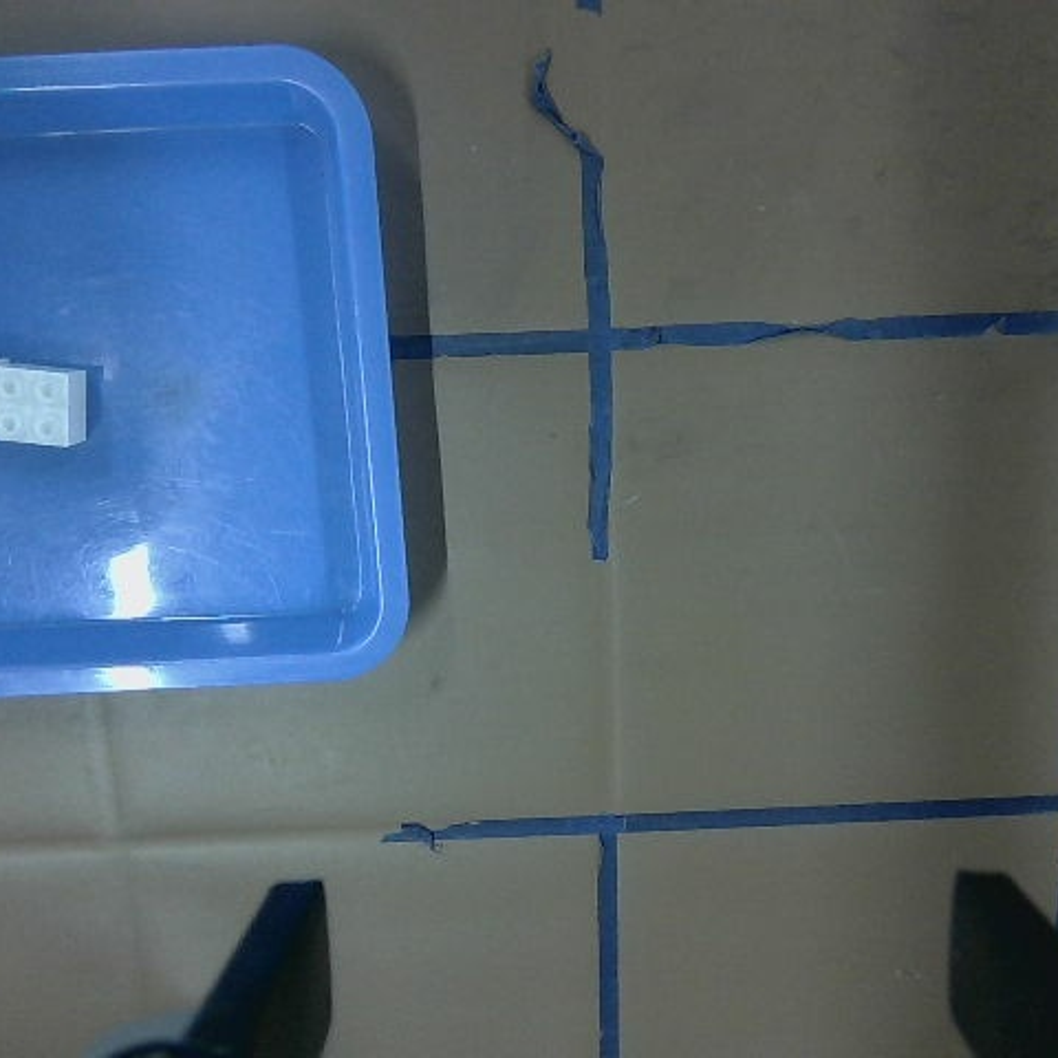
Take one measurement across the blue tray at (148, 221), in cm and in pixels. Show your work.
True span ≈ 26.2 cm
Opposite edges: (99, 56), (129, 688)
Span in pixels = sqrt((129 - 99)^2 + (688 - 56)^2) = 633 px
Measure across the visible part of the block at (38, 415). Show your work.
True span ≈ 3.3 cm
Opposite edges: (38, 366), (38, 444)
Span in pixels = 444 - 366 = 78 px
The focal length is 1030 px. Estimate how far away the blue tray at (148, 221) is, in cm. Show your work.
Depth = focal length * true span / span in pixels = 1030 * 26.2 / 633 = 42.6 cm
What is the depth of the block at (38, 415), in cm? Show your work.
Depth = focal length * true span / span in pixels = 1030 * 3.3 / 78 = 43.6 cm
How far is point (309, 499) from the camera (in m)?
0.470
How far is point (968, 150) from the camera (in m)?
0.440
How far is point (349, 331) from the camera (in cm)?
44.6
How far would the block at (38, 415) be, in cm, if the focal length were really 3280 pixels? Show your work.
Depth = focal length * true span / span in pixels = 3280 * 3.3 / 78 = 138.8 cm
